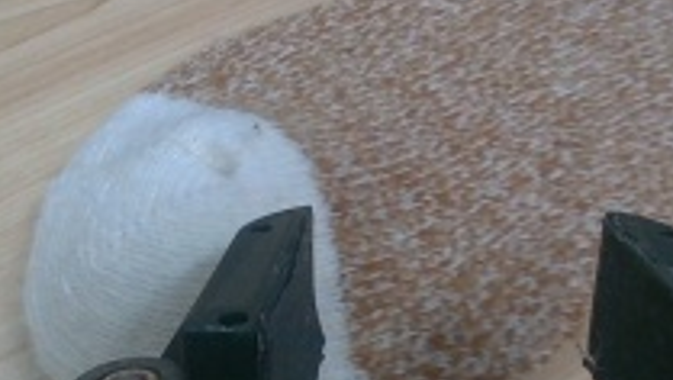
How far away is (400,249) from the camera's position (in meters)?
0.123

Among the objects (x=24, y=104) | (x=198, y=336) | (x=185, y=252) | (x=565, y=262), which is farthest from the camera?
(x=24, y=104)

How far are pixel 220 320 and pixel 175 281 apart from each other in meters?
0.032

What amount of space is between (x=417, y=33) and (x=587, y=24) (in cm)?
4.4

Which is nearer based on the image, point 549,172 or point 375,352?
point 375,352

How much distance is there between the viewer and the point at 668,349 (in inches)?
2.97

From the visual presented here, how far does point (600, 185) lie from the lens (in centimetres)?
14.2

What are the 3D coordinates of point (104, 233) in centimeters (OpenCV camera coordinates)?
(-3.6, 0.7, 11.1)

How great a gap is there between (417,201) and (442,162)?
0.042 ft

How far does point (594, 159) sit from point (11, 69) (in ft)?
0.413

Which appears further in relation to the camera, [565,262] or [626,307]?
[565,262]

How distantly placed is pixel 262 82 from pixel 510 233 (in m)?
0.059

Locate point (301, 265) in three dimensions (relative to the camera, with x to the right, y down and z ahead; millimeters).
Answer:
(-4, 10, 89)

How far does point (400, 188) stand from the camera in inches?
5.22

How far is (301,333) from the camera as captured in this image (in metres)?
0.086

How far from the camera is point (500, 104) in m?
0.152

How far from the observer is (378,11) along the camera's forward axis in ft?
0.536

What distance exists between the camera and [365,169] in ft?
0.435

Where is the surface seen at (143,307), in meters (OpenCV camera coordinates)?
(-0.028, 0.017, 0.103)

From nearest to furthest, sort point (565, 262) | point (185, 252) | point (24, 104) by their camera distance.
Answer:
1. point (185, 252)
2. point (565, 262)
3. point (24, 104)

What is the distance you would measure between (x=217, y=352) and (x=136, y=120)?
7.4cm

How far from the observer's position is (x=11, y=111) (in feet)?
0.494

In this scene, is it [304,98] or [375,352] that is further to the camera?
[304,98]
